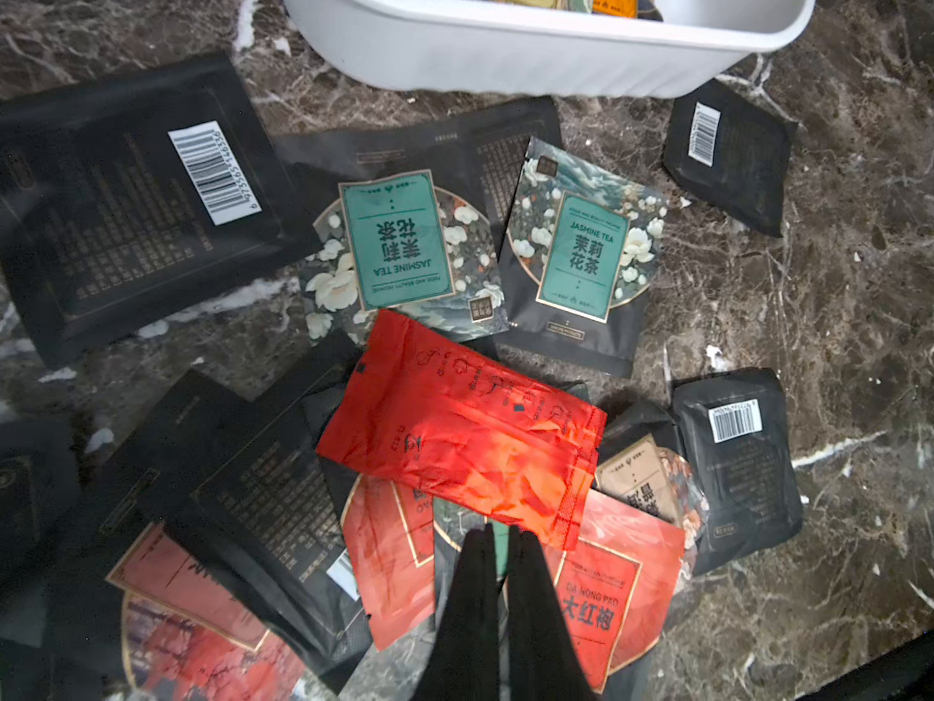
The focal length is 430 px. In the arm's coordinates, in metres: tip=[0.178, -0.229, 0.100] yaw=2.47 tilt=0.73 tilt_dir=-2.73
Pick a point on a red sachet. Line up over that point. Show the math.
Red sachet: pixel (463, 424)
Spot straight below the gripper: (446, 486)
Gap right in the picture ≈ 0.005 m
Gap up in the picture ≈ 0.021 m
Picture right, in the arm's axes = (cos(yaw), sin(yaw)) = (cos(2.47), sin(2.47)) = (-0.783, 0.622)
Picture up, in the arm's axes = (-sin(yaw), cos(yaw)) = (-0.622, -0.783)
Move = gap right × picture right + gap up × picture up = 0.005 × (-0.783, 0.622) + 0.021 × (-0.622, -0.783) = (-0.017, -0.013) m
Goal = tip + move = (0.178, -0.229) + (-0.017, -0.013) = (0.161, -0.242) m
Length of the move = √((-0.017)² + (-0.013)²) = 0.021 m
Lined up before the move (within 0.02 m)? 0.021 ≥ 0.02, so no
